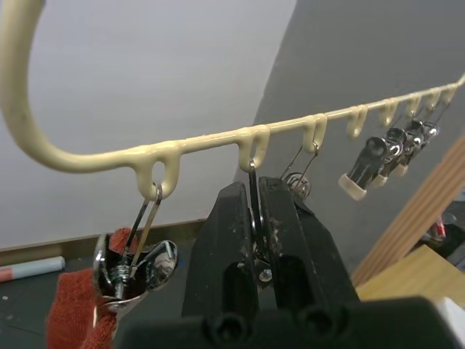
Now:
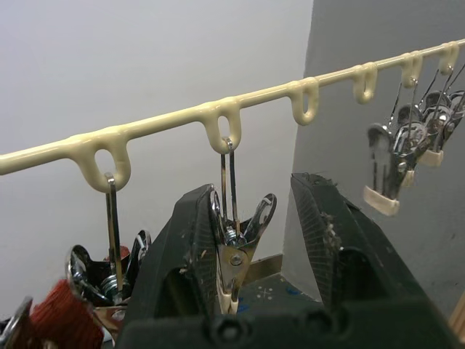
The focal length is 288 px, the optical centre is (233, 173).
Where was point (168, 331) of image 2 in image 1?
on the gripper
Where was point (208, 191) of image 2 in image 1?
on the gripper
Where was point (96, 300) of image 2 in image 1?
on the gripper
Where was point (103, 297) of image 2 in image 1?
on the gripper
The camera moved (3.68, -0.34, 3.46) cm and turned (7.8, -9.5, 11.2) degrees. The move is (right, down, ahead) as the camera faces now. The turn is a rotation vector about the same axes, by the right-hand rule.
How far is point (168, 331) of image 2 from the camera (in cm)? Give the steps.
Match in image 1: it moves with the camera, so can't triangulate
Depth ≈ 5.7 cm
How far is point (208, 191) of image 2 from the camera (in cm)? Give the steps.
Match in image 1: it moves with the camera, so can't triangulate
Depth ≈ 10.1 cm
